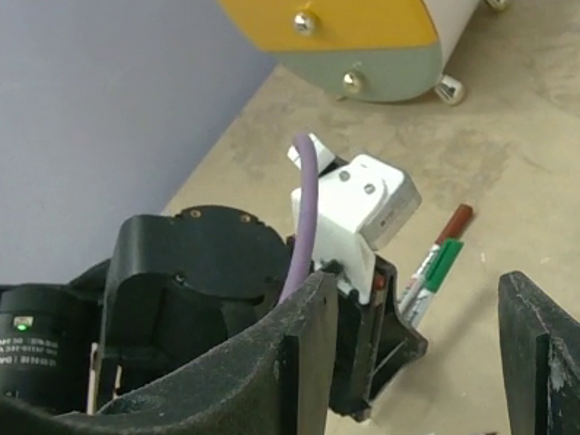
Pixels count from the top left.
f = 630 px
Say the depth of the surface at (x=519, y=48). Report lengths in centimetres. Roughly 57.6 centimetres.
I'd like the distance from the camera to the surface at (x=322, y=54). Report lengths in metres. Roughly 0.601 metres.
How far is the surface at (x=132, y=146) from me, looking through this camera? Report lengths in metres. Roughly 0.786 metres.
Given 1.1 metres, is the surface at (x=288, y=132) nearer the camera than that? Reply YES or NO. YES.
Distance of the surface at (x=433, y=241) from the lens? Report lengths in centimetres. Roughly 51.3 centimetres.
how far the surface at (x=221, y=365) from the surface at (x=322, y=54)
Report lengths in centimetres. Roughly 53.8 centimetres.
